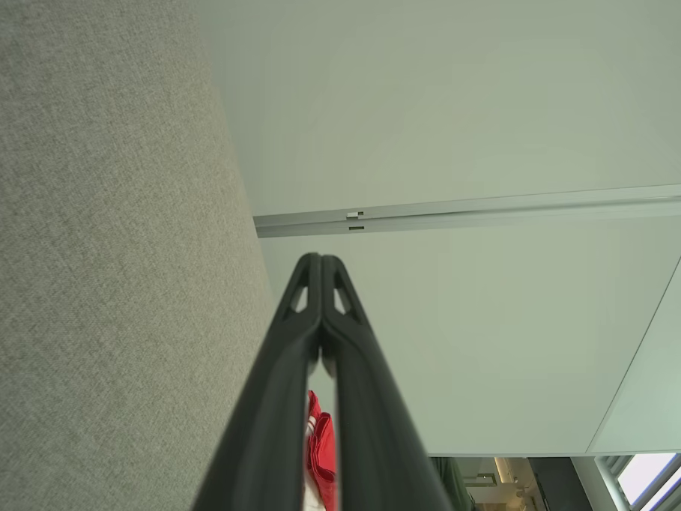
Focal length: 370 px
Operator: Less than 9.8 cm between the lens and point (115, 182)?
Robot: no
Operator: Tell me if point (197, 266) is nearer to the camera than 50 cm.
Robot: yes
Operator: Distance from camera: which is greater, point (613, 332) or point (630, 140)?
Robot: point (613, 332)
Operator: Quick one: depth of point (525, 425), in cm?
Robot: 108.3 cm
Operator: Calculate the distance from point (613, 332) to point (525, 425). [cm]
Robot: 38.6 cm
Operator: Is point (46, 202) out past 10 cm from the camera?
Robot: yes
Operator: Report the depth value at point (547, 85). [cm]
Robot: 61.2 cm
